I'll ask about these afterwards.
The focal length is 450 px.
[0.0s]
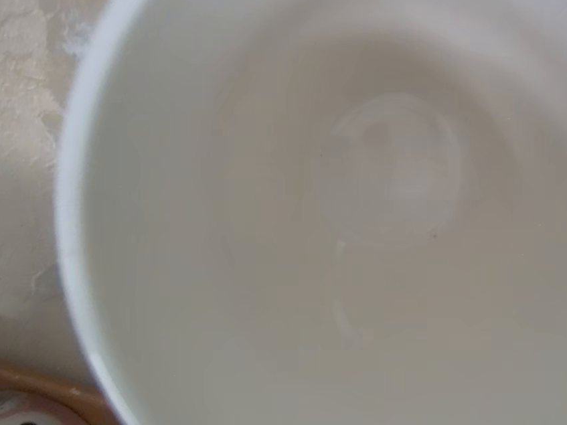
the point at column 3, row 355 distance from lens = 21.9 cm.
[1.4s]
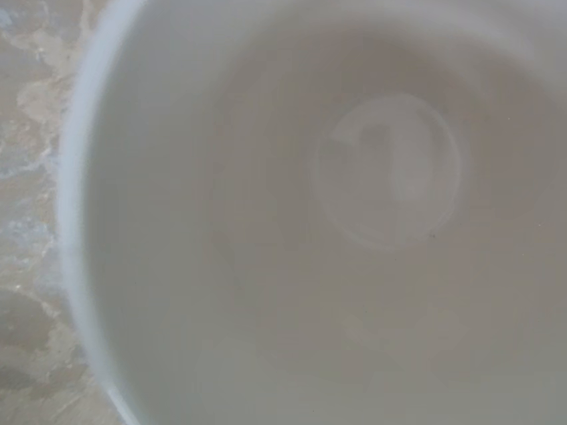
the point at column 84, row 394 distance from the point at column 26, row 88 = 9.5 cm.
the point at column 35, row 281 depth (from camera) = 17.1 cm.
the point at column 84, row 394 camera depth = 17.3 cm.
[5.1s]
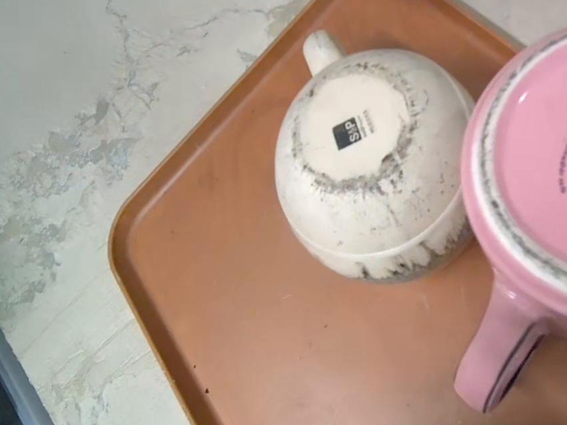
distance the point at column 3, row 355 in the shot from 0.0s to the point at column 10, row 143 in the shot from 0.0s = 8.1 cm.
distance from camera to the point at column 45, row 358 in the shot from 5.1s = 36.5 cm.
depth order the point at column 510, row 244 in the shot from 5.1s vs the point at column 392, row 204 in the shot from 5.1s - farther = The point at column 392, row 204 in the shot from 5.1s.
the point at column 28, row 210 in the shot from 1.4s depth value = 16.9 cm.
